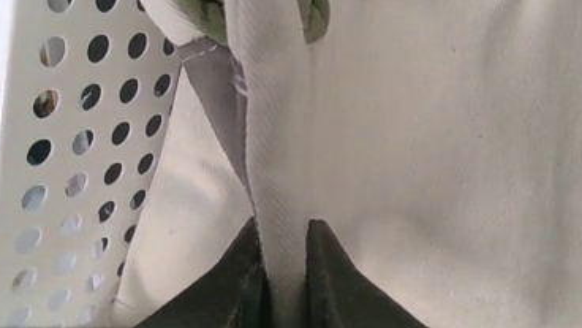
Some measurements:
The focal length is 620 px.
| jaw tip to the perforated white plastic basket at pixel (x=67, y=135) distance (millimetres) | 72 |
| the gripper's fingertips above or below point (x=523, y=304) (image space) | above |
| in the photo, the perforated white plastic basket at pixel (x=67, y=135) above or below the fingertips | above |
